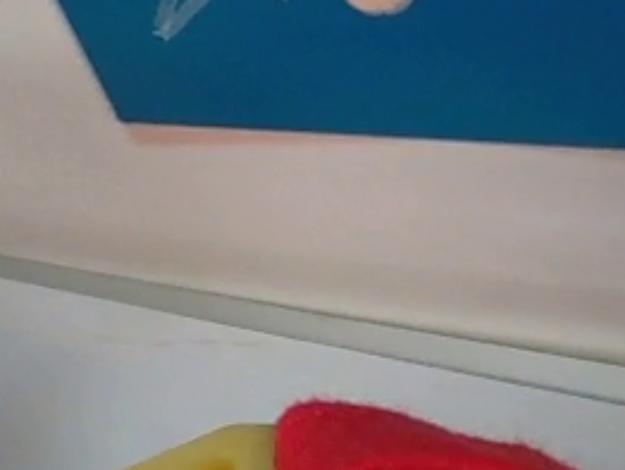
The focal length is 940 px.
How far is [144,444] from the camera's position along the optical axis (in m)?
0.53

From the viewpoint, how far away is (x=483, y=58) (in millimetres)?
388

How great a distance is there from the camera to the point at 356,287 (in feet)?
1.78

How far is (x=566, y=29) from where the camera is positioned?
1.181ft

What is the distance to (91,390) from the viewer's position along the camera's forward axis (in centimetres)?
56.6

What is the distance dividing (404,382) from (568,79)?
7.68 inches

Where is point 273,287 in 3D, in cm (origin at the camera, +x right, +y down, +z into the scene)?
(-2.4, 3.1, 57.5)

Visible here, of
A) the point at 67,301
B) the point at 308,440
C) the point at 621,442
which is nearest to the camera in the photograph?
the point at 308,440

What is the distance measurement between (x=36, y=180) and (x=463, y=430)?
0.32m

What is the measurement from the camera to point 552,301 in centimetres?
47.8

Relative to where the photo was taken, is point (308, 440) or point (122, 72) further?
point (122, 72)

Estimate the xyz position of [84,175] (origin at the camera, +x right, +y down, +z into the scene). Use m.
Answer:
(-0.144, -0.038, 0.587)

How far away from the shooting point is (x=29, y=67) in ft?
1.74

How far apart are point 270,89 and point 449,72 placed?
97 mm

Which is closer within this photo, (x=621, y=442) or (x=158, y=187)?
(x=621, y=442)

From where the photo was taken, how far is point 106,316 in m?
0.61

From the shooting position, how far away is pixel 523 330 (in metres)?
0.50

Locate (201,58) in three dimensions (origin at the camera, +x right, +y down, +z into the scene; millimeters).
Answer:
(-56, -89, 463)

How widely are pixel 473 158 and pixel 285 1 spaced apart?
112 millimetres

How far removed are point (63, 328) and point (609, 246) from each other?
1.159 feet

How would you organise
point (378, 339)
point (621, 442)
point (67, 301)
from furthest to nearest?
point (67, 301)
point (378, 339)
point (621, 442)

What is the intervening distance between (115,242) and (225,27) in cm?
23.3

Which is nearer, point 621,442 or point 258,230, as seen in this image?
point 621,442
